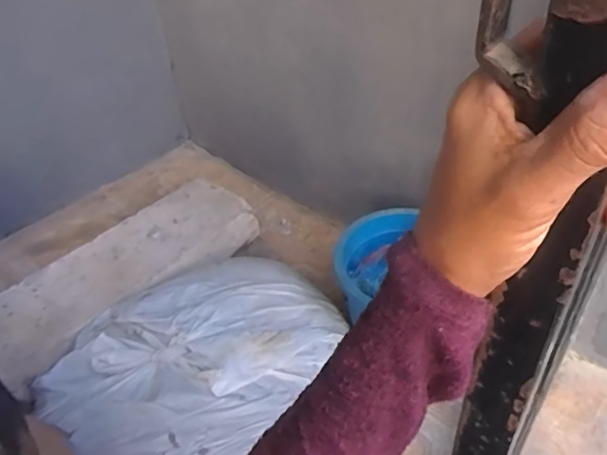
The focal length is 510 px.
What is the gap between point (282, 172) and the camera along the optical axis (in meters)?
1.356

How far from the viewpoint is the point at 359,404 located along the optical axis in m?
0.246

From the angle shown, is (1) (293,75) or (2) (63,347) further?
(1) (293,75)

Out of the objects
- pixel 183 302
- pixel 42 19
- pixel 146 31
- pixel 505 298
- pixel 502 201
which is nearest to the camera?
pixel 502 201

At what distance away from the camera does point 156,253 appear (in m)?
1.119

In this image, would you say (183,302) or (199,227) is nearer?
(183,302)

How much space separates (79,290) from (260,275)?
1.208 feet

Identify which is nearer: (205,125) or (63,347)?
(63,347)

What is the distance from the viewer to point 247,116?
53.16 inches

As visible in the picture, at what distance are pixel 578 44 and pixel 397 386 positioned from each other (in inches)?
6.48

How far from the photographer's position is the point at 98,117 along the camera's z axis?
1.574 metres

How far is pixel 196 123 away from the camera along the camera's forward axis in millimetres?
1578

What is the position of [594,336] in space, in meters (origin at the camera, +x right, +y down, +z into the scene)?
(0.540, 0.203, 0.912)

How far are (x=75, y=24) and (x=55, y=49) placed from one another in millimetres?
90

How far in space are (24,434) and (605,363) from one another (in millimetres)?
947

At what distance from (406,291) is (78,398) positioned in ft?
2.663

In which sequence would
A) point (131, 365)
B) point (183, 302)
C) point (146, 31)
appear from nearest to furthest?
point (131, 365) → point (183, 302) → point (146, 31)

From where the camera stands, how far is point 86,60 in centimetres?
142.1

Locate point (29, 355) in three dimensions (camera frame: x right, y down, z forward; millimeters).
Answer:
(-488, 229, 940)

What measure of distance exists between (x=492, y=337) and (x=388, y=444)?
0.081 metres

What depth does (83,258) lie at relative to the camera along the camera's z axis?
1.114m

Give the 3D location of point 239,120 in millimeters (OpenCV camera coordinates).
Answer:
(-171, -288, 1383)

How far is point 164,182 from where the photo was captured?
1432 mm
